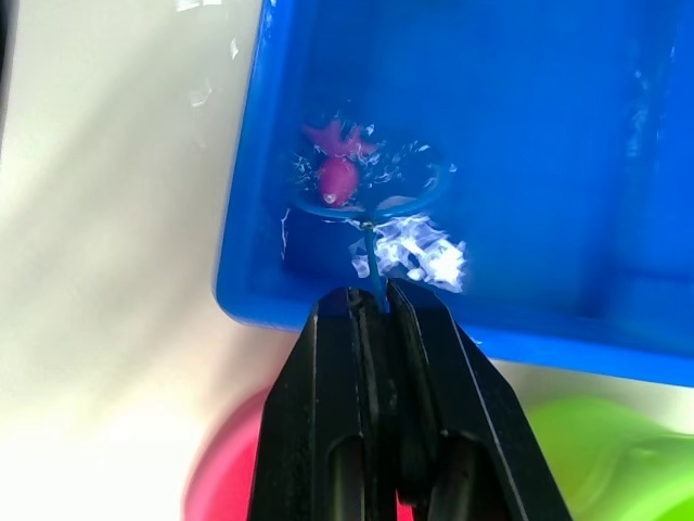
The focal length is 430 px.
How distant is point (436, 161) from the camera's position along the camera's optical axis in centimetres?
20.5

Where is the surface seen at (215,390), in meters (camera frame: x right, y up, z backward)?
(-0.072, -0.073, -0.230)

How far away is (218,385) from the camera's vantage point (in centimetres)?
23.0

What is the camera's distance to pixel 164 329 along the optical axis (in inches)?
9.00

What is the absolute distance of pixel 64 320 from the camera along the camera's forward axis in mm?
226

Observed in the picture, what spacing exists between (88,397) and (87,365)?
0.059 ft

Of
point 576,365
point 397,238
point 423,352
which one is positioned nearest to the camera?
point 423,352

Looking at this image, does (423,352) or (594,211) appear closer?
(423,352)

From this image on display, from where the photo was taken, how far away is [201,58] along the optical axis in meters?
0.223

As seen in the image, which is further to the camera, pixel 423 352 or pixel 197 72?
pixel 197 72

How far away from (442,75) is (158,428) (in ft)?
0.777

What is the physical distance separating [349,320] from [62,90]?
233mm

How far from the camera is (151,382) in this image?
229 millimetres

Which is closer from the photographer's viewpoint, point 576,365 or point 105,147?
point 576,365

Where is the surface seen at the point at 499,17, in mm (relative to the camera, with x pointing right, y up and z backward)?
(75, 118, -208)

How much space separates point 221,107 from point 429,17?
0.115 m

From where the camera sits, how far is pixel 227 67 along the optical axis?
22.2cm

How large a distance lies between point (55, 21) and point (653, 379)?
1.043 ft

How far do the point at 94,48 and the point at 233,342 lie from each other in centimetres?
17.2

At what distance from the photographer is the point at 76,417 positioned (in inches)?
8.98

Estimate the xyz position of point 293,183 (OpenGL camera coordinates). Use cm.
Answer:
(-2.6, 3.4, -20.2)

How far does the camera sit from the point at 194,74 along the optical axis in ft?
0.733

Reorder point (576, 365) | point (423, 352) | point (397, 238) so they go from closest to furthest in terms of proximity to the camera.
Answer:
point (423, 352) → point (576, 365) → point (397, 238)
